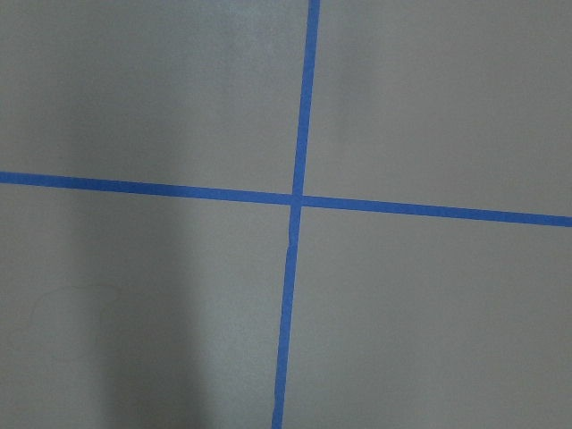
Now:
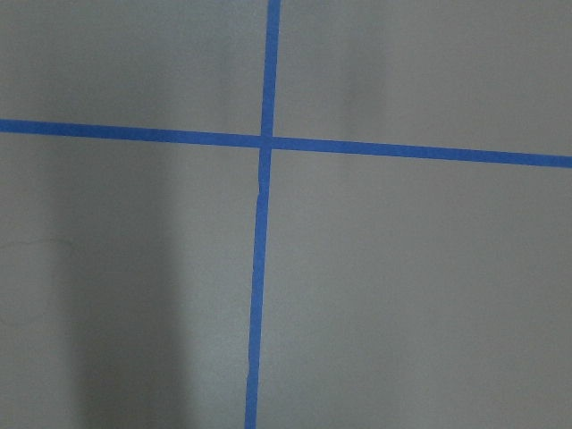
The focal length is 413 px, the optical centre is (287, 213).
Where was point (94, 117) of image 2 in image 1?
[144, 176]
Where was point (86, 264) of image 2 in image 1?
[131, 307]
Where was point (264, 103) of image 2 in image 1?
[296, 165]
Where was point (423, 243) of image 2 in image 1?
[435, 292]
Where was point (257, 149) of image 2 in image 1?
[288, 206]
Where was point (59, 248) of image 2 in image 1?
[108, 292]
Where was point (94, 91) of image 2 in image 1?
[145, 153]
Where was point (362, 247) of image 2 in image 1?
[380, 295]
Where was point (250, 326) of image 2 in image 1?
[277, 365]
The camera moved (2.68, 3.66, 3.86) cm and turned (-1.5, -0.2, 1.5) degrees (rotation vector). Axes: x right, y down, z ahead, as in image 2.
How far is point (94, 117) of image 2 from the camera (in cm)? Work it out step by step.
Match in image 1: (144, 176)
Lens distortion: small
With the camera's turn undone = (144, 176) rotated by (1.5, 0.2, -1.5) degrees = (144, 169)
Shift in y = 169 - 117 = 52 px
Pixels from centre = 169 - 213 = -44 px
Depth = (focal length * move down - pixels from centre * move ahead) / shift = (413 * 3.66 - (-44) * 3.86) / 52 = (1511.58 - (-169.84)) / 52 = 1681.42 / 52 = 32.3 cm
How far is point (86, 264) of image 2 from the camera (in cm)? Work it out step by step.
Match in image 1: (131, 307)
Lens distortion: small
With the camera's turn undone = (131, 307) rotated by (1.5, 0.2, -1.5) degrees = (136, 300)
Shift in x = 136 - 86 = 50 px
Pixels from centre = 136 - 287 = -151 px
Depth = (focal length * move right - pixels from centre * move ahead) / shift = (413 * 2.68 - (-151) * 3.86) / 50 = (1106.84 - (-582.86)) / 50 = 1689.7 / 50 = 33.8 cm
